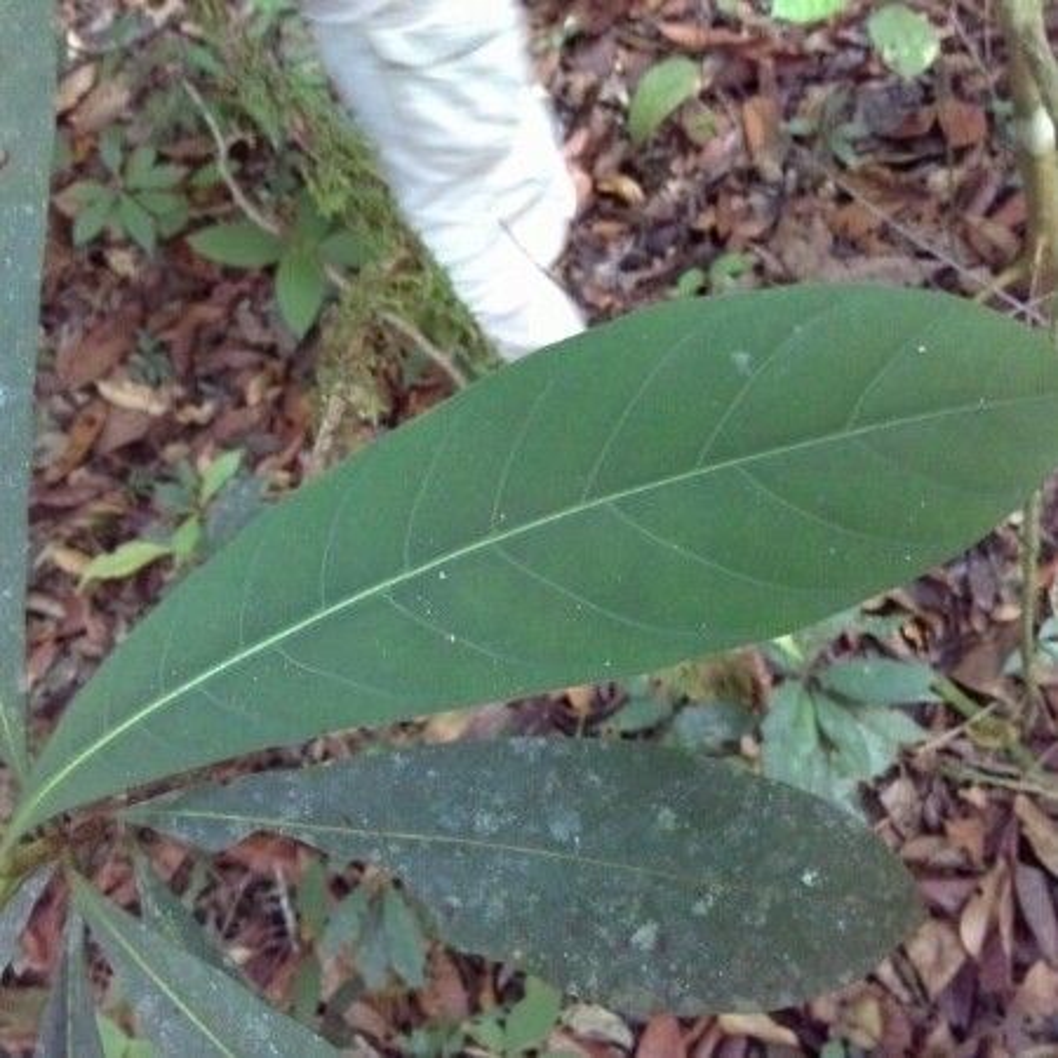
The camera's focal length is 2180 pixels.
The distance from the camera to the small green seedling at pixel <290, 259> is 7.4 ft.
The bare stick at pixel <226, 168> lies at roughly 7.4 ft from the camera.
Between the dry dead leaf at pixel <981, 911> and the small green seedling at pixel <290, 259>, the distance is 3.1 ft.
